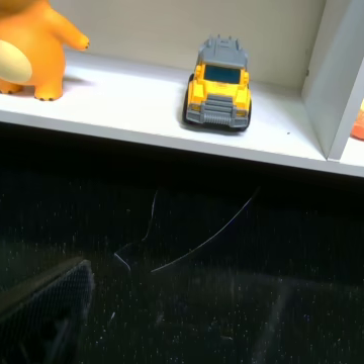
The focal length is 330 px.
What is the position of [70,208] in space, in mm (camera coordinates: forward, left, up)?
(347, 109, -27)

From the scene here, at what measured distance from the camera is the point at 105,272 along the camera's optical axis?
28.4 cm

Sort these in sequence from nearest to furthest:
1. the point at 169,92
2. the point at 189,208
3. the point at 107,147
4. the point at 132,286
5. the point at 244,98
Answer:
the point at 132,286
the point at 244,98
the point at 189,208
the point at 169,92
the point at 107,147

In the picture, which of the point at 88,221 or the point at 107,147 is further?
the point at 107,147

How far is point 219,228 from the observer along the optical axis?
33.5 centimetres

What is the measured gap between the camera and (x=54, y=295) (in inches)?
3.59

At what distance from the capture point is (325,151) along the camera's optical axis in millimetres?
300

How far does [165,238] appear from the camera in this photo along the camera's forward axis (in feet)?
1.049

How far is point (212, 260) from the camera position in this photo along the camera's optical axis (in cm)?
30.0

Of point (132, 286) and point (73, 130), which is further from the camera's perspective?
point (73, 130)

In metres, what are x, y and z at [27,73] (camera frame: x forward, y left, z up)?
(0.315, 0.136, 0.097)

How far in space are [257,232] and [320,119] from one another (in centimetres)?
13.7

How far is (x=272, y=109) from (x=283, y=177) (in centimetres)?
9.4

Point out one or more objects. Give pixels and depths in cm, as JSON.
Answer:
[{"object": "truck", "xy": [219, 83], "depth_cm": 30.6}]

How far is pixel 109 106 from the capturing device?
0.342 m

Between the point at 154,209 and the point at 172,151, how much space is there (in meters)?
0.065

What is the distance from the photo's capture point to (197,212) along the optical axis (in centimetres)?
35.5

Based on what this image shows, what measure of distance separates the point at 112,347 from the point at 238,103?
0.220 m
